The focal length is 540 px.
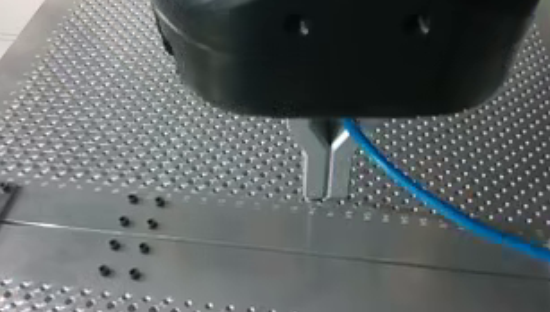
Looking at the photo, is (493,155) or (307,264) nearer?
(307,264)

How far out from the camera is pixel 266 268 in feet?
1.774

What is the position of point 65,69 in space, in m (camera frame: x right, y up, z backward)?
(-0.287, 0.119, -0.756)

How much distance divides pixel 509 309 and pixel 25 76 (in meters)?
0.655

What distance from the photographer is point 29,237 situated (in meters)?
0.566

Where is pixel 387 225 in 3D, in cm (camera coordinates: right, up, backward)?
(12.0, -7.4, -57.7)

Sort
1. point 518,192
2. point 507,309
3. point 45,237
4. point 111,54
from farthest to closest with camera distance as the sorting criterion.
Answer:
point 111,54 → point 518,192 → point 45,237 → point 507,309

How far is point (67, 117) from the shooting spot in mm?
690

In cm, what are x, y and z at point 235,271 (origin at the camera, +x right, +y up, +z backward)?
(-3.9, -11.5, -53.9)

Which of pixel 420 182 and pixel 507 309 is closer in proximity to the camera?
pixel 507 309

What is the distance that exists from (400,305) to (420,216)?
0.112 metres

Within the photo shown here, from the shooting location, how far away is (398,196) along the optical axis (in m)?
0.603

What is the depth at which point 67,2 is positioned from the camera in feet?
2.854

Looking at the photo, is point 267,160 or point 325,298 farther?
point 267,160

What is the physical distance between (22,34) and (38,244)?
388 mm

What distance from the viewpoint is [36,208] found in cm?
59.2

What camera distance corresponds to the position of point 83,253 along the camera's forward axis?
1.814 ft

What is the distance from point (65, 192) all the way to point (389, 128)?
1.275 feet

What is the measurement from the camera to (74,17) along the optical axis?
0.844 m

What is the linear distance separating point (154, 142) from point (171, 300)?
0.703 feet

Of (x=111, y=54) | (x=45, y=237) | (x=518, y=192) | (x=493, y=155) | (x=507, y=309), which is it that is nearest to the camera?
(x=507, y=309)

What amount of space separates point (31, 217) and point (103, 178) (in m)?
0.084

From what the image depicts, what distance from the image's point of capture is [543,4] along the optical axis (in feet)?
2.873
